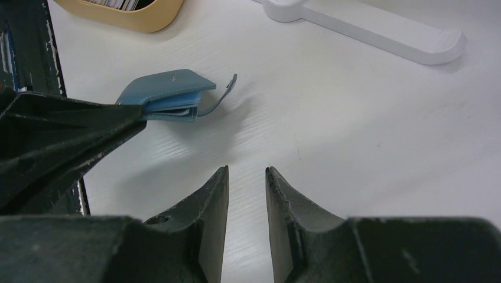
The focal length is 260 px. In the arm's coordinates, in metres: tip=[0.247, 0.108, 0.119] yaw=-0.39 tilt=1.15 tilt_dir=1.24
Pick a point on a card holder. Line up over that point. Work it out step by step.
Card holder: pixel (168, 91)
Going straight down, the gripper lands at: (263, 187)
Gap right in the image ≈ -0.071 m
Gap up in the image ≈ 0.073 m
Image right, in the arm's axes = (cos(yaw), sin(yaw)) = (cos(-0.39), sin(-0.39)) = (0.925, -0.380)
Image up, in the arm's axes = (-sin(yaw), cos(yaw)) = (0.380, 0.925)
Move = gap right × image right + gap up × image up = -0.071 × (0.925, -0.380) + 0.073 × (0.380, 0.925) = (-0.038, 0.095) m
Target = tip + move = (0.247, 0.108) + (-0.038, 0.095) = (0.209, 0.203) m
Length of the move = √((-0.038)² + 0.095²) = 0.102 m
Lined up already (within 0.02 m)? 0.102 ≥ 0.02, so no
